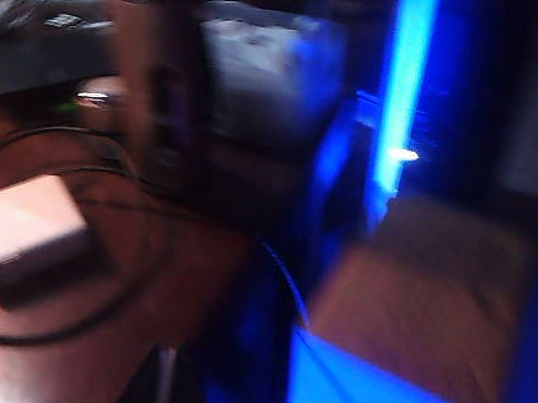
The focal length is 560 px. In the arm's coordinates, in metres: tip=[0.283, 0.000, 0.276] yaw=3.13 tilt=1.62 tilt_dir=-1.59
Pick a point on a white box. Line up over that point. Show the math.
White box: at (22, 230)
Where the gripper would land: below the picture
Error right in the picture ~ -0.150 m
Error up in the picture ~ 0.273 m
Picture right, in the arm's axes = (cos(yaw), sin(yaw)) = (cos(3.13), sin(3.13)) = (-1.000, 0.012)
Picture up, in the arm's axes = (-sin(yaw), cos(yaw)) = (-0.012, -1.000)
Move = error right * picture right + error up * picture up = -0.150 * (-1.000, 0.012) + 0.273 * (-0.012, -1.000) = (0.147, -0.275) m
Goal = tip + move = (0.283, 0.000) + (0.147, -0.275) = (0.430, -0.275) m
Distance to move = sqrt(0.147**2 + (-0.275)**2) = 0.312 m
Already lined up (within 0.02 m)? 0.312 >= 0.02, so no
